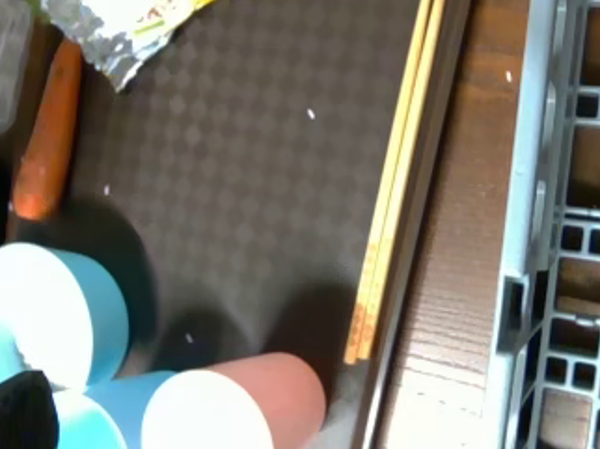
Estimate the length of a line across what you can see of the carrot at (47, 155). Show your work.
Real size ≈ 12.4 cm
Edge pixels: (30, 218), (79, 48)
Size in pixels = √((79 − 30)² + (218 − 48)²) = 177 px
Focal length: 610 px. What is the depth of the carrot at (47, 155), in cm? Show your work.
Distance from the camera = focal length × real size / size in pixels = 610 × 12.4 / 177 = 42.7 cm
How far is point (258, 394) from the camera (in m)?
0.29
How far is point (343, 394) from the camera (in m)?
0.36
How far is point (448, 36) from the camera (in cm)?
33.7
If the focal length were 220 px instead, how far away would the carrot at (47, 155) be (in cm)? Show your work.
Distance from the camera = focal length × real size / size in pixels = 220 × 12.4 / 177 = 15.4 cm
